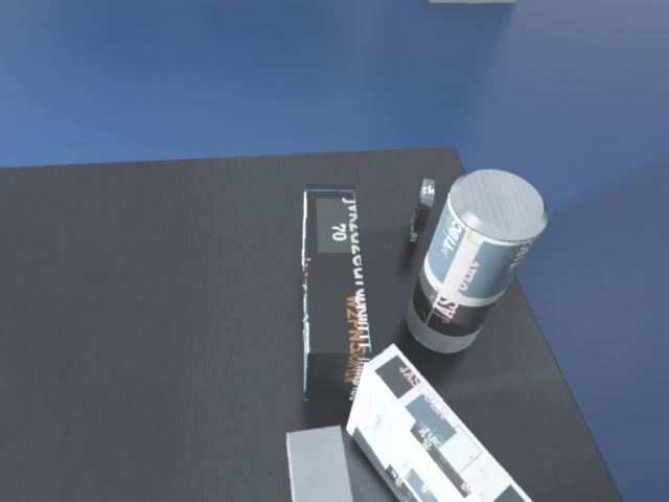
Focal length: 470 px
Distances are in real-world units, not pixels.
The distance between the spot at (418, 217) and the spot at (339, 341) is 6 inches.
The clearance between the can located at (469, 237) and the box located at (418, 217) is 2 inches.
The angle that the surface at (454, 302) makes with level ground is 90 deg.
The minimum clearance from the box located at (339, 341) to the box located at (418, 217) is 2 inches.
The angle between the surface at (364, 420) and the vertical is 0 deg.
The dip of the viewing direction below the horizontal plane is 51 deg.
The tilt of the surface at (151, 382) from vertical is 90 deg.
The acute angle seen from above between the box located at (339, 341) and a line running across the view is 87 deg.
